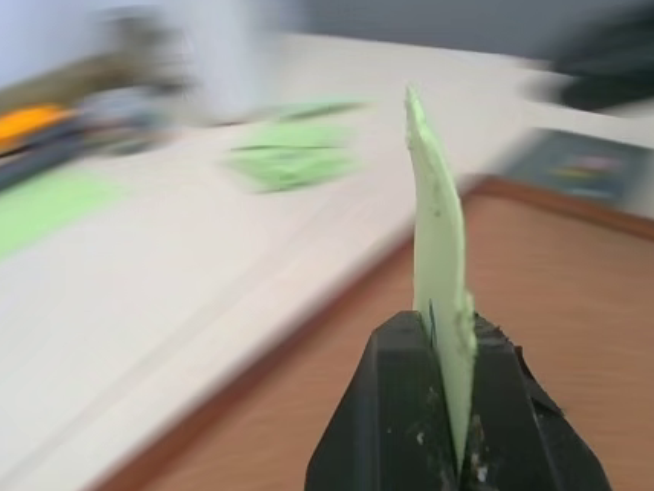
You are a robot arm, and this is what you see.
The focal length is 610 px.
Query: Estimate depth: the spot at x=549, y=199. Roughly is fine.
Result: 38 cm
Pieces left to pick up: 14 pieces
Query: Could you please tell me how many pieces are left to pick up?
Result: There are 14 pieces left to pick up.
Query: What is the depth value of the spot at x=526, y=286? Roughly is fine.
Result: 30 cm
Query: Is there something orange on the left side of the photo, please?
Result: Yes, there is something orange near the left edge.
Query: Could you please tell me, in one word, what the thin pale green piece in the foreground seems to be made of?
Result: Paper
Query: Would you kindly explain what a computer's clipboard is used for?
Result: A clipboard temporarily holds copied or cut data so that it can be pasted elsewhere.
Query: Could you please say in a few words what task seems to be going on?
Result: Gripping a thin green piece
